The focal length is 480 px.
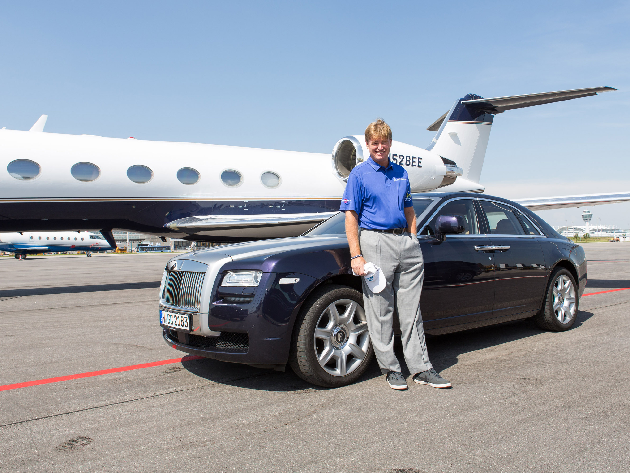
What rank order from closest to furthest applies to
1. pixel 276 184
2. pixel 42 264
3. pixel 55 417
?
pixel 55 417
pixel 276 184
pixel 42 264

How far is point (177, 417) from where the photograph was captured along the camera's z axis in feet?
10.1

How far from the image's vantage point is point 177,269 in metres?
4.02

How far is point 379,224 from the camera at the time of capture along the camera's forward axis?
3.78 metres

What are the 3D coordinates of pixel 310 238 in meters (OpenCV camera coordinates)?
(-0.04, 0.02, 4.34)

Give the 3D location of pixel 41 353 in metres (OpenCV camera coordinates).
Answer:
(-2.80, 1.20, 4.89)

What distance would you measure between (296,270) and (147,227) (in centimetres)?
1007

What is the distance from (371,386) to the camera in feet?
12.3

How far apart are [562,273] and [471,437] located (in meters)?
3.72

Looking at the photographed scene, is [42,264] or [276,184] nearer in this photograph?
[276,184]

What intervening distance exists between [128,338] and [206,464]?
11.5 ft

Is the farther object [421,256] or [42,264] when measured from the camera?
[42,264]

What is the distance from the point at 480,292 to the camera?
469 centimetres

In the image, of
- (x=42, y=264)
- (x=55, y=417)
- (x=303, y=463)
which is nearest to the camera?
(x=303, y=463)

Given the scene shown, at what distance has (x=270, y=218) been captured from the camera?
43.8 feet

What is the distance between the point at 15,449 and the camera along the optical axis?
2580 mm

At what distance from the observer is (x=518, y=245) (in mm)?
5272

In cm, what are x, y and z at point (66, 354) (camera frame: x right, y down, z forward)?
(-251, 119, 483)

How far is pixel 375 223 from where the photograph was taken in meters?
3.80

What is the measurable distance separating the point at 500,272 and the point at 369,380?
6.30 feet

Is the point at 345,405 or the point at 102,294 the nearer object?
the point at 345,405

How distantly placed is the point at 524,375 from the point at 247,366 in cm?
235

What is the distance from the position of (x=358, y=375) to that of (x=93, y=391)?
2.04 m
